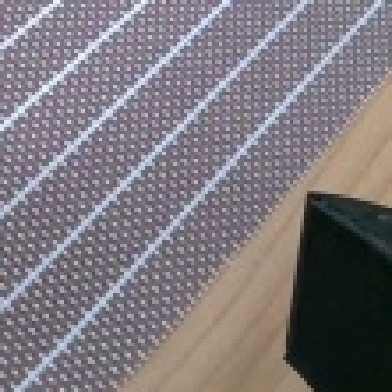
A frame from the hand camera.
Euclidean the surface at (340, 273)–the placemat located at (23, 40) (mm) = 91
depth offset the surface at (150, 302) relative to the surface at (340, 273) (mm) = 53
depth reading for the surface at (220, 61) (mm) = 179
the surface at (220, 61) to the surface at (72, 326) dist (mm) = 71
viewer distance to the placemat located at (23, 40) (mm) = 160
real distance the surface at (150, 302) to the surface at (79, 234) (mm) = 19
Euclidean distance the surface at (203, 280) to the surface at (132, 372) (mm) = 24
